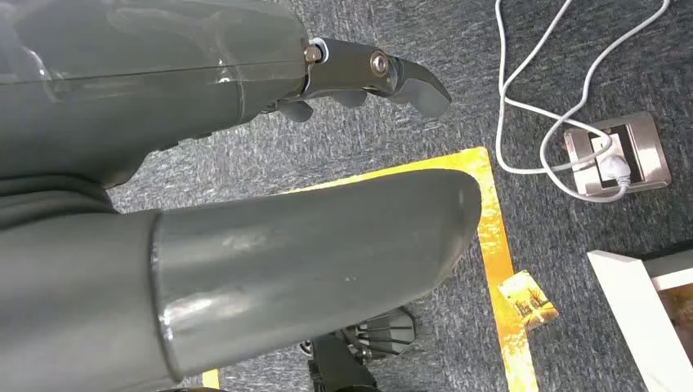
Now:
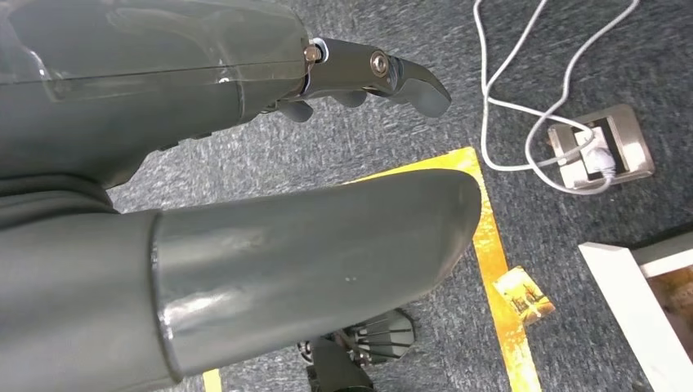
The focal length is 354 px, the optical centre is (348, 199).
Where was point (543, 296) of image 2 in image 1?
[547, 301]
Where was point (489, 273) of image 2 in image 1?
[494, 276]
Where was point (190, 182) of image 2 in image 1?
[195, 166]
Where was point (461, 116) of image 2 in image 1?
[475, 115]
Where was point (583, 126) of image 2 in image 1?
[600, 132]
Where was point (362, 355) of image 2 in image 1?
[364, 352]
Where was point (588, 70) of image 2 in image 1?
[610, 75]
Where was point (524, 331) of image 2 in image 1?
[525, 336]
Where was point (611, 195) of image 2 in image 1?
[624, 204]
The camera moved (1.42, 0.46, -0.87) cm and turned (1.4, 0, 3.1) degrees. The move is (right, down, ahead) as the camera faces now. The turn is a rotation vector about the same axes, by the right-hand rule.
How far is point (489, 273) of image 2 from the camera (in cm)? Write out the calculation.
In image 1: (494, 276)
Lens distortion: small
Without the rotation = (494, 276) rotated by (-1.4, 0, -3.1) degrees = (499, 277)
Parallax in x = 499 - 489 = 10 px
Pixels from centre = 499 - 348 = 151 px
Depth = (focal length * move right - pixels from centre * move ahead) / parallax = (354 * 1.42 - 151 * (-0.87)) / 10 = (502.68 - (-131.37)) / 10 = 634.05 / 10 = 63.4 cm
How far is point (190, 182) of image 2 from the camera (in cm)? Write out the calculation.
In image 1: (195, 166)
Lens distortion: small
Without the rotation = (195, 166) rotated by (-1.4, 0, -3.1) degrees = (194, 183)
Parallax in x = 194 - 190 = 4 px, too small to triangulate
Estimated depth ~ 89.5 cm
